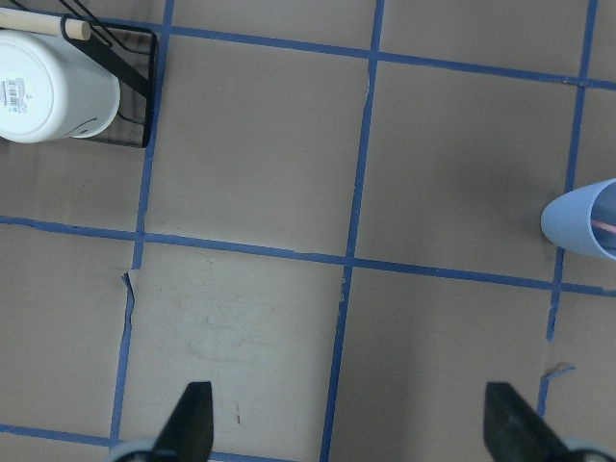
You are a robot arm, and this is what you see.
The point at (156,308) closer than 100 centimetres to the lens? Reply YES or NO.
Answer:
YES.
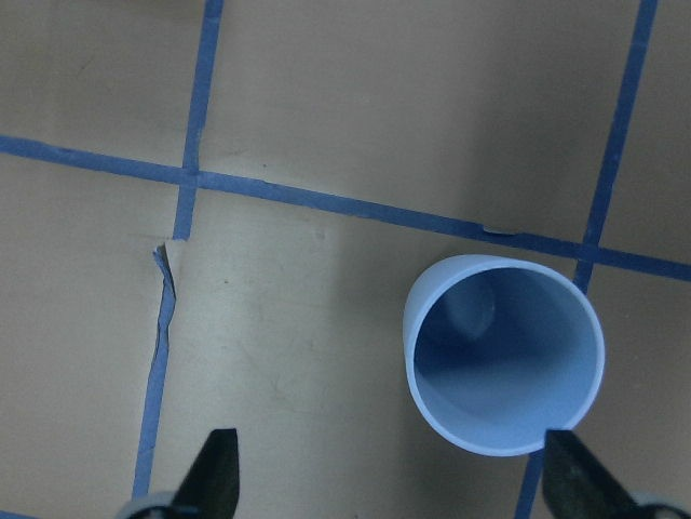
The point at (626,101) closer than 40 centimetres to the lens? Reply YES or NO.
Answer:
YES.
